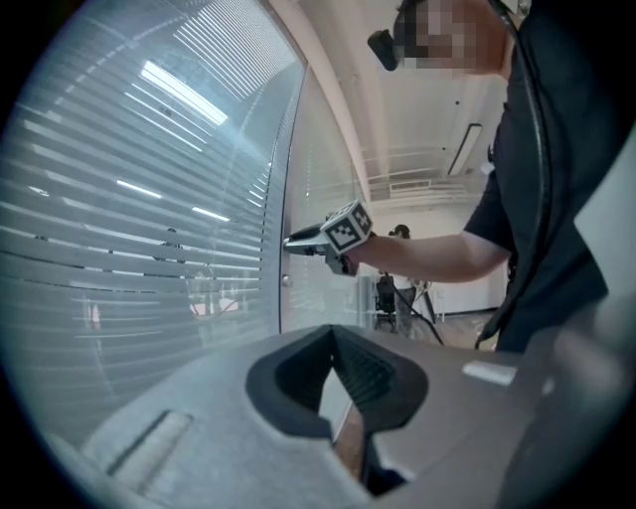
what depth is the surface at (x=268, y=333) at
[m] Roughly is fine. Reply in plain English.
0.3 meters or so.
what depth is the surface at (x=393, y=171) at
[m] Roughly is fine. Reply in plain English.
2.8 meters or so.
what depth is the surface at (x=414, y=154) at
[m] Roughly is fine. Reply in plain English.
2.3 meters or so.
